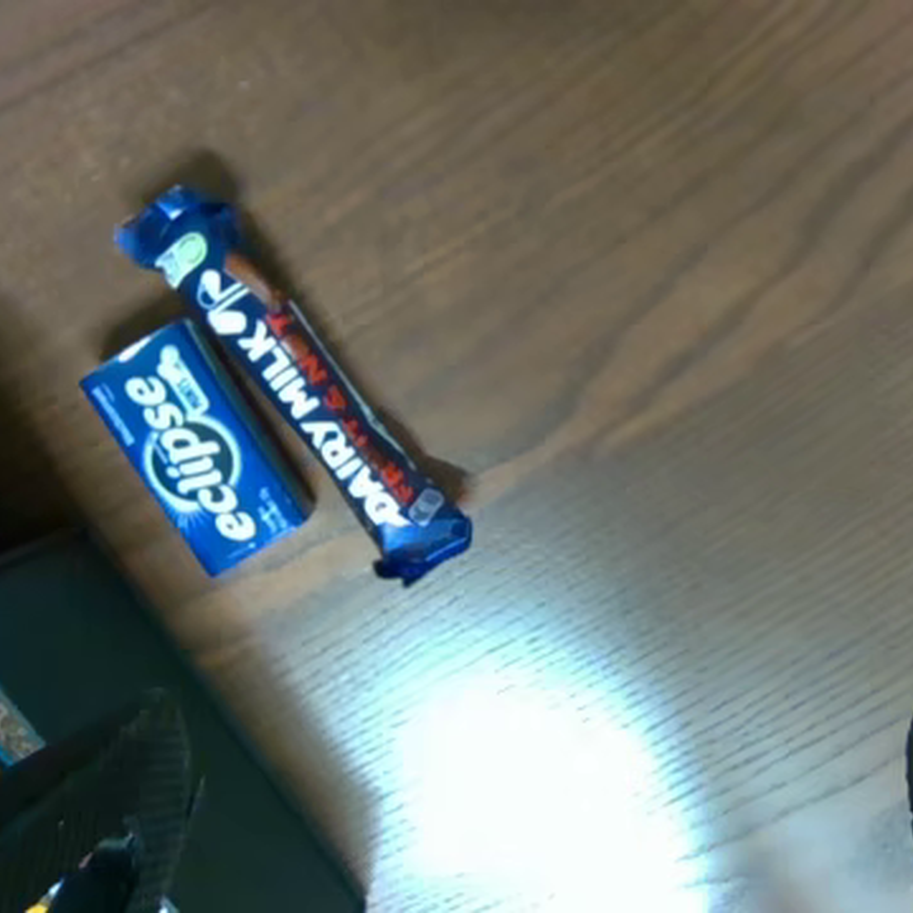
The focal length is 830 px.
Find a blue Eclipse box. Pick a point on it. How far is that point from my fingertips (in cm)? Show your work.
Where the fingertips would meet: pixel (536, 755), depth ~ 9.5 cm
Blue Eclipse box: pixel (221, 483), depth ~ 26.7 cm
Forward = object depth - fingertip depth = 26.7 - 9.5 = 17.2 cm
Right of the fingertips ~ -10.3 cm
Down from the fingertips ~ -2.5 cm
Distance = sqrt(forward**2 + right**2 + down**2) = sqrt(17.2**2 + (-10.3)**2 + (-2.5)**2) = 20.2 cm
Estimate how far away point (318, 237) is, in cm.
27.8
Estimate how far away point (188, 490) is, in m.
0.267
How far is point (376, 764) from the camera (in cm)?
30.9
